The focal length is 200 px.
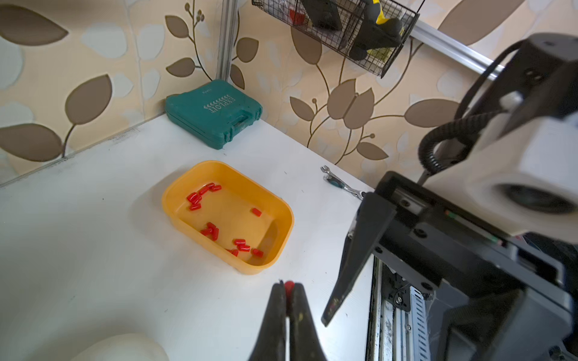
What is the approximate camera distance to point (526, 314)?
0.10 metres

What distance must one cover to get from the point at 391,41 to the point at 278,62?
382 mm

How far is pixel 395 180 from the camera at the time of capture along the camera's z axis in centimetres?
15.1

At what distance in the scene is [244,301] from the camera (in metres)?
0.36

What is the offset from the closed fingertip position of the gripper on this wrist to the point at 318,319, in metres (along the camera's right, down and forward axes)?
(0.057, 0.201, 0.292)

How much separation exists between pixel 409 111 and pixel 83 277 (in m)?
0.82

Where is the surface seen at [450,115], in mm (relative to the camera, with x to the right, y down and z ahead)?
(464, -174, 577)

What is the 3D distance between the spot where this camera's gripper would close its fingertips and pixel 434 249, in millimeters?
101

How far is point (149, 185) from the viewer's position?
43.8 centimetres

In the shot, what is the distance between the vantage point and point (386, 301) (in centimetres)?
45.7

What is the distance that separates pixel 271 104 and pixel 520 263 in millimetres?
761

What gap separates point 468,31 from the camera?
0.47 m

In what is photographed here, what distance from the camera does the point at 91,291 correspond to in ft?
0.99

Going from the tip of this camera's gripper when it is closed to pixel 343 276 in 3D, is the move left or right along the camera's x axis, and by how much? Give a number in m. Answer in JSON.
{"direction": "right", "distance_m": 0.035}

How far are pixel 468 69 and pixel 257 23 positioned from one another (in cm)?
60.8

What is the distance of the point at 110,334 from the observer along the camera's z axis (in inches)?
11.13

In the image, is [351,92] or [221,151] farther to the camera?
[351,92]

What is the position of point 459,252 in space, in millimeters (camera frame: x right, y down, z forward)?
(101, 40, 119)

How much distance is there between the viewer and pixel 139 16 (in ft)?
1.42

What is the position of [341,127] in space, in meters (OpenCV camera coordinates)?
(0.190, -0.176, 0.716)

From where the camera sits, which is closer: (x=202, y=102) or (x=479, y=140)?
(x=479, y=140)

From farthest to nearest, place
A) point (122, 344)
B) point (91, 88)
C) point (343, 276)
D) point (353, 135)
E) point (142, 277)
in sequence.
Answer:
point (353, 135)
point (91, 88)
point (142, 277)
point (122, 344)
point (343, 276)

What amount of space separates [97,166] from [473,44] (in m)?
0.89

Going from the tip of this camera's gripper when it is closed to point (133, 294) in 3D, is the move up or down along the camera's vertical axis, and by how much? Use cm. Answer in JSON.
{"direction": "down", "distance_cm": 11.9}

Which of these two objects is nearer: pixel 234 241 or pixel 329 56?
pixel 234 241

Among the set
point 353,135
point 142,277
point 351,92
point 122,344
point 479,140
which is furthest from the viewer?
point 353,135

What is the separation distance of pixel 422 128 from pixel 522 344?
64.6 centimetres
